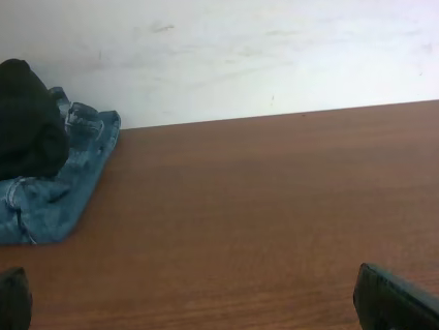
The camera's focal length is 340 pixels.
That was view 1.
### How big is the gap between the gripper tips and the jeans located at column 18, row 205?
30.1 centimeters

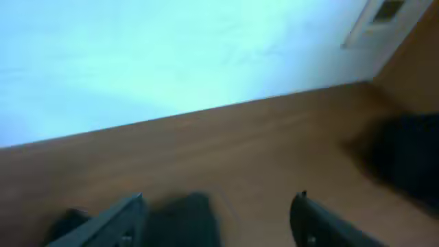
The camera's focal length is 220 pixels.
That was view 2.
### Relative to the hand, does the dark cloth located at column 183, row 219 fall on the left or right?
left

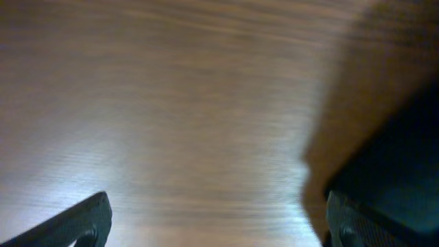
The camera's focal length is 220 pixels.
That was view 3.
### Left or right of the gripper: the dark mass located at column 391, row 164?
right

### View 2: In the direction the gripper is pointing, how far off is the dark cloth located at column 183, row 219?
18.0 centimeters

